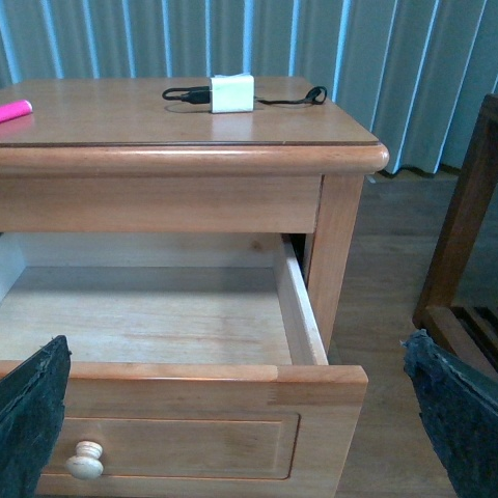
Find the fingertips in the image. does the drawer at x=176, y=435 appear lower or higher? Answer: Lower.
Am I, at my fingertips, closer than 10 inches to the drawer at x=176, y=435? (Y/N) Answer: Y.
